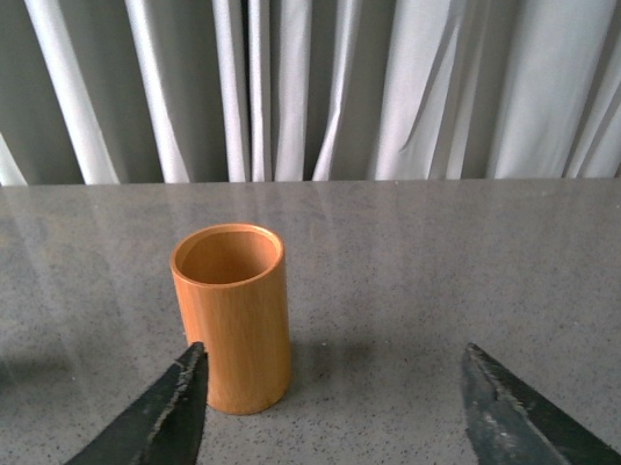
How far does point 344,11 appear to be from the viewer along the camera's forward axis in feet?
1.92

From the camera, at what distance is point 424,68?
61.3 centimetres

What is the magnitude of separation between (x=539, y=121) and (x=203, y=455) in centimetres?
61.4

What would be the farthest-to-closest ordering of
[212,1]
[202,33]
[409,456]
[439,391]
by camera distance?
[202,33]
[212,1]
[439,391]
[409,456]

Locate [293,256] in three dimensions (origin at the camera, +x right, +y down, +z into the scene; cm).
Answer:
(-2.1, 2.9, 54.5)

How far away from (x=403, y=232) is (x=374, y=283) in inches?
4.56

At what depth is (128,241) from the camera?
57.6cm

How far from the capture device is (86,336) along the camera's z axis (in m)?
0.43

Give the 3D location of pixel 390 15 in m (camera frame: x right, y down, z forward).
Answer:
(0.104, -0.283, 0.616)

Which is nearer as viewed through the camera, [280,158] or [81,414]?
[81,414]

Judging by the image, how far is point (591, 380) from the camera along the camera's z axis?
1.268ft

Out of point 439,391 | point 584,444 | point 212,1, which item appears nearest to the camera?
point 584,444

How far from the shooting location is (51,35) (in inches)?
23.36

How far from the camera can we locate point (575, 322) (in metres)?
0.45

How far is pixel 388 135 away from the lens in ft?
2.24

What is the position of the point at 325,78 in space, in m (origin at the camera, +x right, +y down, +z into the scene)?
(0.020, -0.212, 0.645)

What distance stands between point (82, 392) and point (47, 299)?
15.2 cm

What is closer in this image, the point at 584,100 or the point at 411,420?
the point at 411,420

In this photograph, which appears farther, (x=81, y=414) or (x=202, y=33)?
(x=202, y=33)

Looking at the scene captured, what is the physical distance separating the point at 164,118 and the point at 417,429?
529 millimetres

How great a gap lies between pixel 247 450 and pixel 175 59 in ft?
1.70

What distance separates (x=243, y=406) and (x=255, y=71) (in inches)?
17.51

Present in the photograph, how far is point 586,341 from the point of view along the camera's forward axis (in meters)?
0.43
